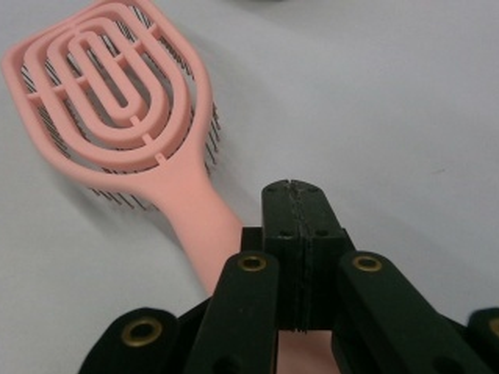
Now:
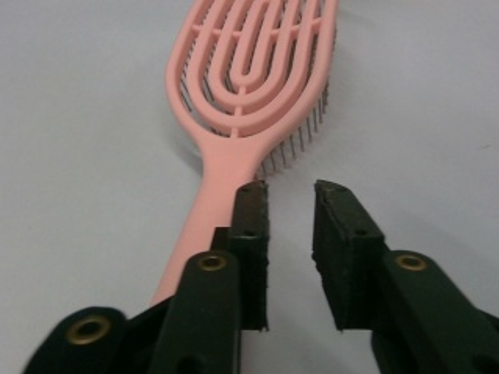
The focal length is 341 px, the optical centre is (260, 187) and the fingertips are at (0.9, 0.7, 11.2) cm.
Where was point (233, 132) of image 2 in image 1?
[159, 157]
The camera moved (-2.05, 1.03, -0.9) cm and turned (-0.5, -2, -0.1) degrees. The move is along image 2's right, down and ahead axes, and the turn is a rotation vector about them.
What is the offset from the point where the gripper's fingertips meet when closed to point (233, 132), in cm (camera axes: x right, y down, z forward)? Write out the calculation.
In image 1: (159, 157)
Lens distortion: small
With the camera's turn undone = (159, 157) rotated by (0.5, 2, 0.1) degrees = (172, 154)
Disparity in x = 172 - 233 = -61 px
Pixels from centre = 172 - 260 = -88 px
Depth = (focal length * move right - pixels from centre * move ahead) / disparity = (341 * (-2.05) - (-88) * (-0.9)) / (-61) = (-699.05 - 79.2) / (-61) = -778.25 / (-61) = 12.8 cm
Right of the camera = (x - centre x) * depth / focal length = (233 - 260) * 12.8 / 341 = -1.0 cm
Down from the camera = (y - centre y) * depth / focal length = (132 - 187) * 12.8 / 341 = -2.1 cm
From the fingertips = (right, down, depth) - fingertips = (-1.0, -2.1, 12.8) - (0.9, 0.7, 11.2) = (-1.9, -2.8, 1.6) cm
Between the fingers? no
